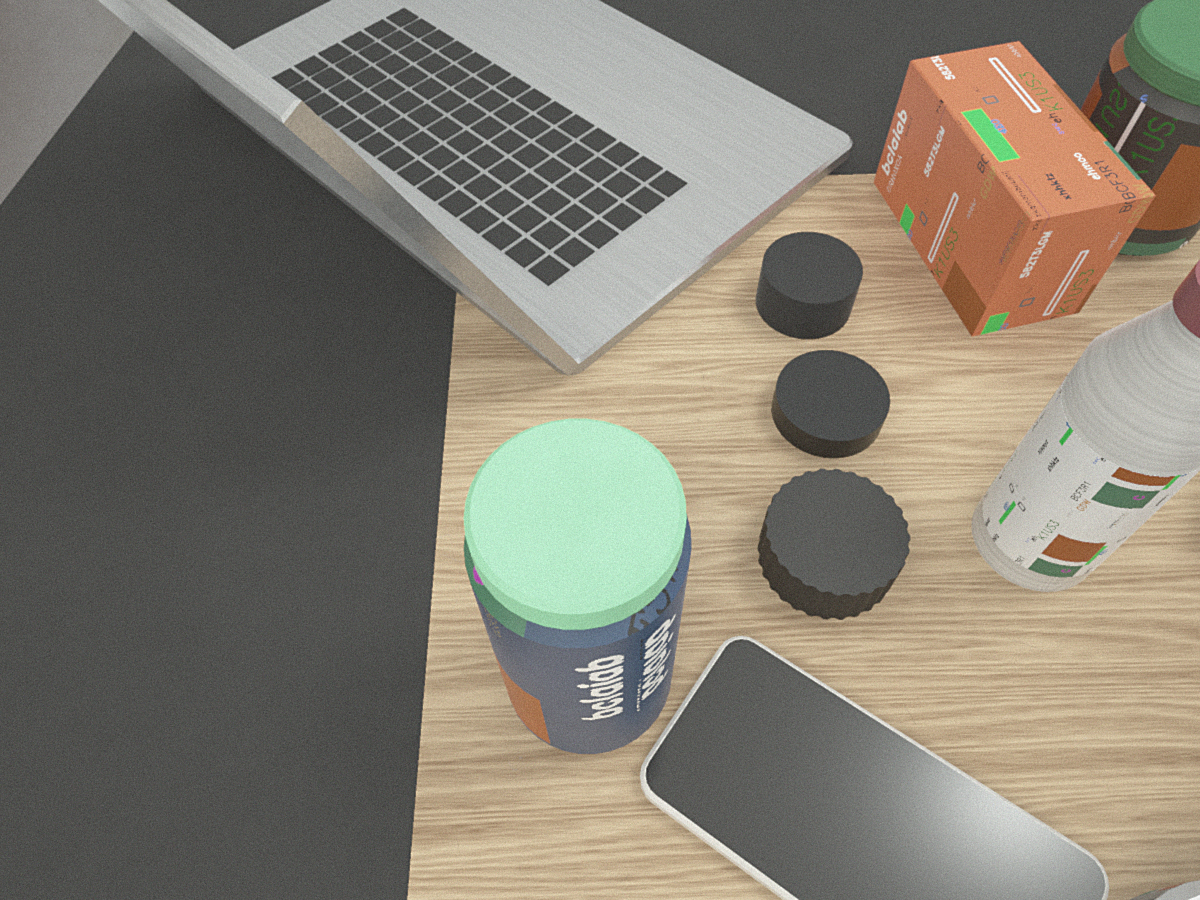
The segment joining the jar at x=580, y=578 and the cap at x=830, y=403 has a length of 22.5 cm.
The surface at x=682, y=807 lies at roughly 32.8 cm from the camera.
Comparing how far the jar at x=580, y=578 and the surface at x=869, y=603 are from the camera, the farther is the surface at x=869, y=603.
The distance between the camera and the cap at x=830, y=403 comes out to 41.8 cm.
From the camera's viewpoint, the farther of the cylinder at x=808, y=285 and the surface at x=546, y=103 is the surface at x=546, y=103.
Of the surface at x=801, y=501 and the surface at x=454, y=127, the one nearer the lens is the surface at x=801, y=501.
